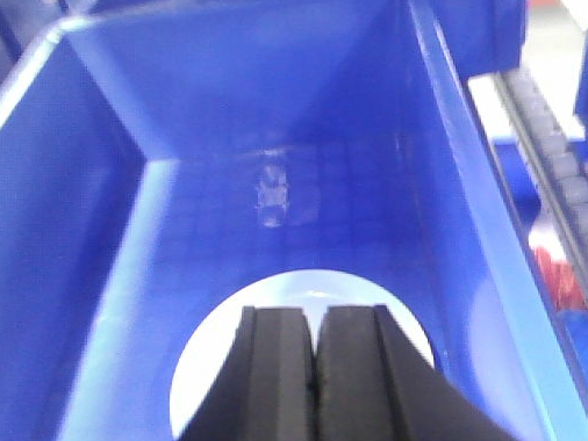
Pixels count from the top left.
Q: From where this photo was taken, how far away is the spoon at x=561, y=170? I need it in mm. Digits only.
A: not in frame
